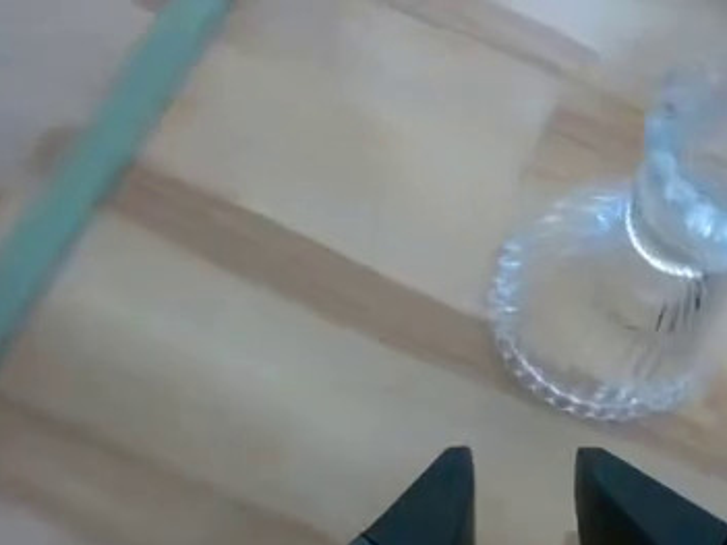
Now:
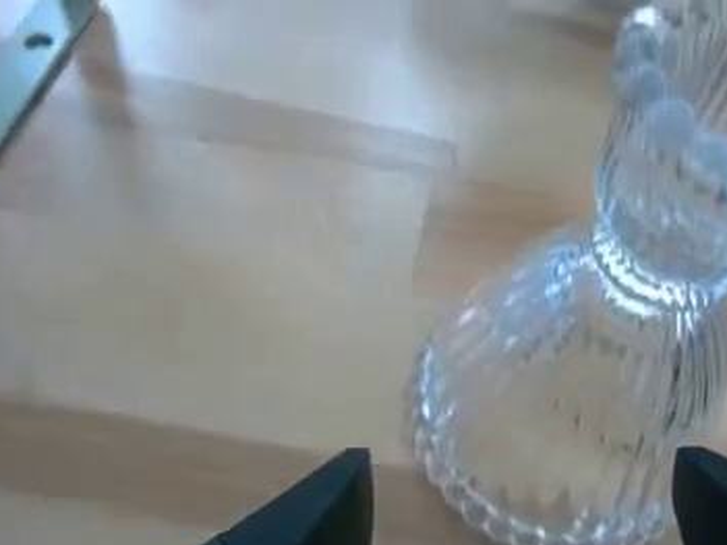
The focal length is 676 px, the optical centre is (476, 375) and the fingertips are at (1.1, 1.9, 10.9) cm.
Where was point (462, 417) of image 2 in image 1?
[524, 292]
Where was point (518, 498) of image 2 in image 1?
[547, 362]
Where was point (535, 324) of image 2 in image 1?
[590, 243]
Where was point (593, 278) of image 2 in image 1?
[627, 233]
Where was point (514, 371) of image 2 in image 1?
[568, 272]
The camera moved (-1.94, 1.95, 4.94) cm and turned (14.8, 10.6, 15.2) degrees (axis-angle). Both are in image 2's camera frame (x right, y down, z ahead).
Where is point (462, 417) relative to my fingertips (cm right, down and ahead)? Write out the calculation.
Match in image 1: (524, 292)
Lens distortion: small
With the camera's turn undone = (524, 292) rotated by (-14.8, -10.6, -15.2) degrees = (399, 473)
Shift in x = 399 - 462 = -63 px
Pixels from centre = 399 - 476 = -77 px
Depth = (focal length * move right - pixels from centre * move ahead) / shift = (676 * (-1.94) - (-77) * 4.94) / (-63) = (-1311.44 - (-380.38)) / (-63) = -931.06 / (-63) = 14.8 cm
Right of the camera = (x - centre x) * depth / focal length = (462 - 476) * 14.8 / 676 = -0.3 cm
Down from the camera = (y - centre y) * depth / focal length = (417 - 375) * 14.8 / 676 = 0.9 cm
Offset = (right, down, depth) - fingertips = (-0.3, 0.9, 14.8) - (1.1, 1.9, 10.9) = (-1.4, -1.0, 3.9) cm
Is that point where the fingertips would close? no
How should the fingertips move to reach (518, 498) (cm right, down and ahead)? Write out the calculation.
Match in image 1: (547, 362)
Lens distortion: small
With the camera's turn undone = (547, 362) rotated by (-14.8, -10.6, -15.2) degrees = (440, 536)
Shift in x = 440 - 518 = -78 px
Pixels from centre = 440 - 476 = -36 px
Depth = (focal length * move right - pixels from centre * move ahead) / shift = (676 * (-1.94) - (-36) * 4.94) / (-78) = (-1311.44 - (-177.84)) / (-78) = -1133.6 / (-78) = 14.5 cm
Right of the camera = (x - centre x) * depth / focal length = (518 - 476) * 14.5 / 676 = 0.9 cm
Down from the camera = (y - centre y) * depth / focal length = (498 - 375) * 14.5 / 676 = 2.6 cm
Offset = (right, down, depth) - fingertips = (0.9, 2.6, 14.5) - (1.1, 1.9, 10.9) = (-0.2, 0.7, 3.6) cm
Is that point where the fingertips would close? no
